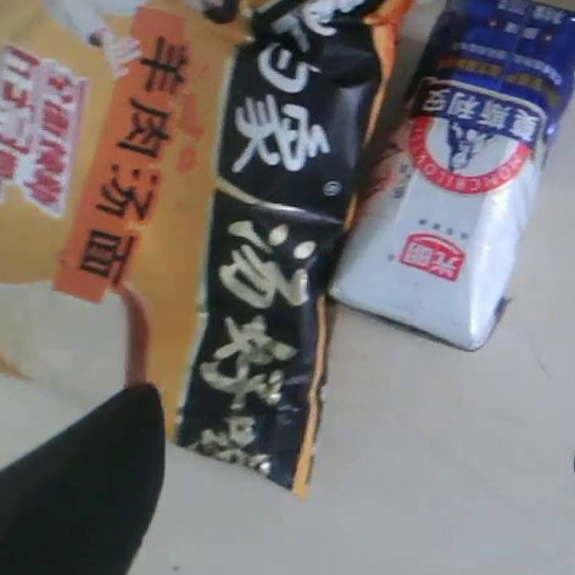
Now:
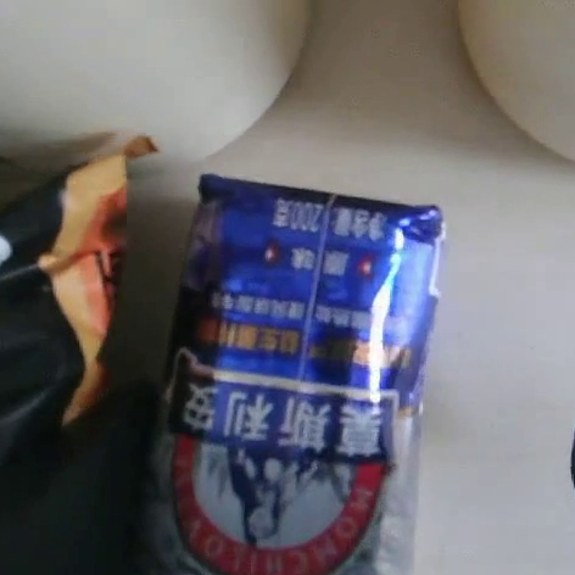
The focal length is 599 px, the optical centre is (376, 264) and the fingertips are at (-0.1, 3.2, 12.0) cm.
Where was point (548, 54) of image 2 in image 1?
out of view
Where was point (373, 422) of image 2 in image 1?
[531, 122]
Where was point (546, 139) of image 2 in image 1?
out of view
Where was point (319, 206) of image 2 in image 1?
[527, 2]
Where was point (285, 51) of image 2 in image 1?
out of view
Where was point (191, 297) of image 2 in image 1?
[435, 51]
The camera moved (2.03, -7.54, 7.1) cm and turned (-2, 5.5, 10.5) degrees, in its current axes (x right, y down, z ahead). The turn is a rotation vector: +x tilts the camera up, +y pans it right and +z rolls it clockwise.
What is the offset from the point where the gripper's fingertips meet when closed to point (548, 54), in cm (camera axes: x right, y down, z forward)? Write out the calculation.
In image 1: out of view, so can't triangulate
Depth ≈ 10.5 cm
Right of the camera = (x − centre x) × depth / focal length = (548 − 376) × 10.5 / 599 = 3.0 cm
Down from the camera = (y − centre y) × depth / focal length = (54 − 264) × 10.5 / 599 = -3.7 cm
From the fingertips = (right, down, depth) − fingertips = (3.0, -3.7, 10.5) − (-0.1, 3.2, 12.0) = (3.1, -6.9, -1.5) cm
Between the fingers? no
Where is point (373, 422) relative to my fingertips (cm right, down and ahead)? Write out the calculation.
In image 1: (531, 122)
Lens distortion: small
Corrected for the turn = (531, 122) rotated by (2, -5.5, -10.5) degrees = (443, 82)
Parallax in y = 82 − 422 = -340 px
Pixels from centre = 82 − 264 = -182 px
Depth = (focal length × move down − pixels from centre × move ahead) / parallax = (599 × (-7.54) − (-182) × 7.1) / (-340) = (-4516.46 − (-1292.2)) / (-340) = -3224.26 / (-340) = 9.5 cm
Right of the camera = (x − centre x) × depth / focal length = (373 − 376) × 9.5 / 599 = 0.0 cm
Down from the camera = (y − centre y) × depth / focal length = (422 − 264) × 9.5 / 599 = 2.5 cm
From the fingertips = (right, down, depth) − fingertips = (0.0, 2.5, 9.5) − (-0.1, 3.2, 12.0) = (0.1, -0.7, -2.5) cm
Between the fingers? maybe
